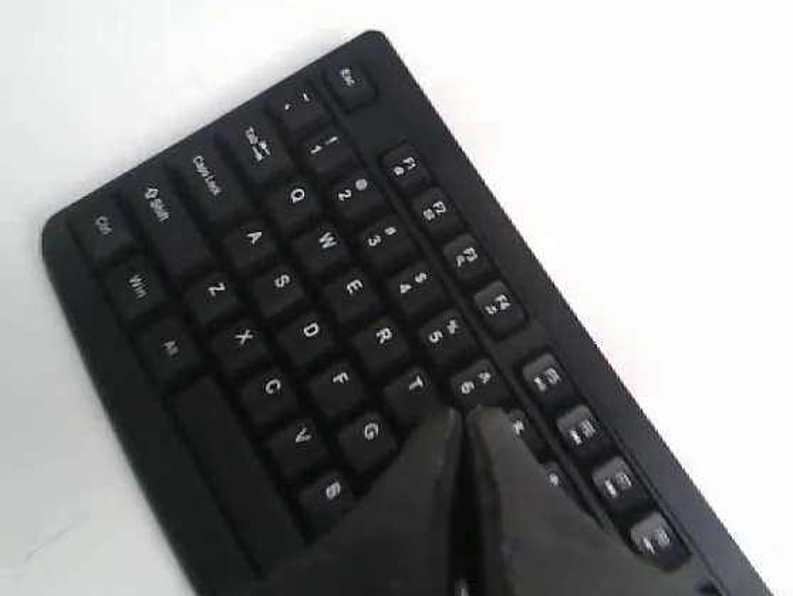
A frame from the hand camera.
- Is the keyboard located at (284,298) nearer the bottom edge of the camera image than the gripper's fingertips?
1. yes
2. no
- 2.
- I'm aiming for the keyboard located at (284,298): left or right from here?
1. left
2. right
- 1.
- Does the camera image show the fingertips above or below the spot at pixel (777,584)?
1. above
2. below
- 1.
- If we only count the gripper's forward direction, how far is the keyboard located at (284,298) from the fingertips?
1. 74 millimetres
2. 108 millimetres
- 2.
